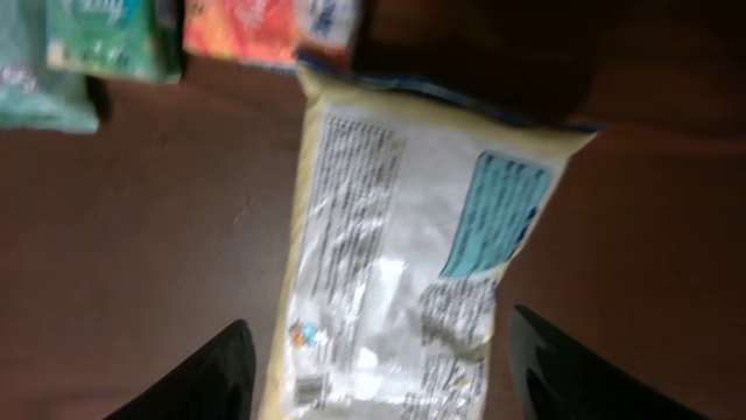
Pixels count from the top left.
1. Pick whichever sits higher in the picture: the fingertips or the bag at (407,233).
The bag at (407,233) is higher in the picture.
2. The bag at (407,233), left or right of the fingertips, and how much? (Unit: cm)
Looks like 1.6 cm to the right.
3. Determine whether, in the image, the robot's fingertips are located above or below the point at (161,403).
In the image, the robot's fingertips are above the point at (161,403).
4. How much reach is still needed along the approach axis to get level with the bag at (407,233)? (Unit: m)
Estimated 0.074 m.
